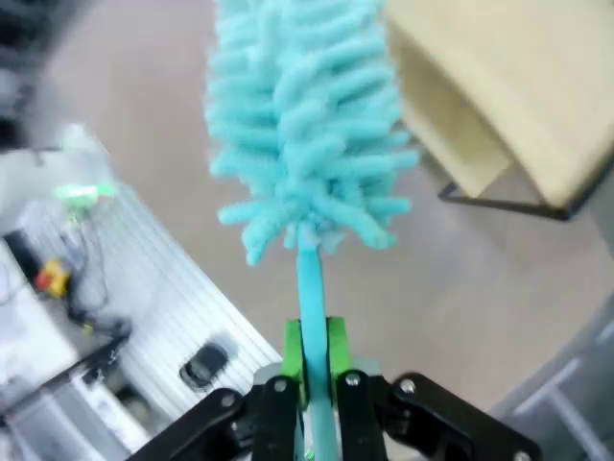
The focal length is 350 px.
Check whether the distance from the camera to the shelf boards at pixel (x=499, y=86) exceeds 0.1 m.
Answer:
yes
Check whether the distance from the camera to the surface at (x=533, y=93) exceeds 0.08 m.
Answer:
yes
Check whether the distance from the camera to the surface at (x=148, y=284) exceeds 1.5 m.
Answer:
no
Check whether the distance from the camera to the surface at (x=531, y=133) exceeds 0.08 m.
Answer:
yes
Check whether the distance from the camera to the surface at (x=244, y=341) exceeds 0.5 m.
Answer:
yes
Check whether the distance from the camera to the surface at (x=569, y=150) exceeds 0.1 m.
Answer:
yes
